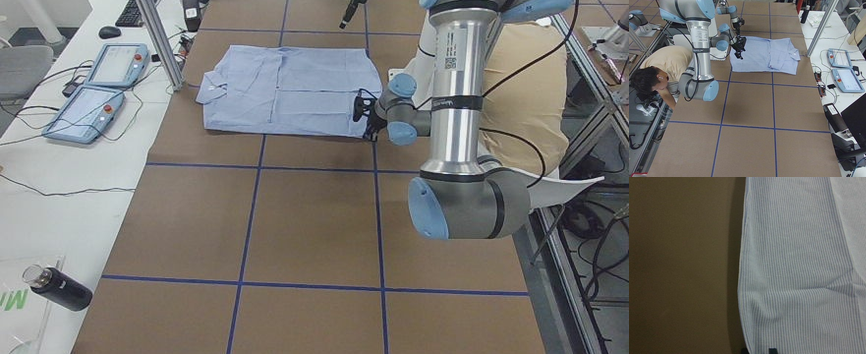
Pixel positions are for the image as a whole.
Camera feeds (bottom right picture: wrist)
From where the picture was taken, pixel [795, 274] is about 18.2cm away.
Of pixel [690, 305] and the puckered shirt seen at [795, 269], the one in front from the camera's view is pixel [690, 305].
From the lens, pixel [792, 238] is about 19.1cm away.
The z-distance from the camera to pixel [845, 282] is 18.8cm.
Pixel [668, 231] lies at roughly 16.9cm from the camera.
Comparing pixel [663, 305] and pixel [704, 223], the more distant object is pixel [704, 223].
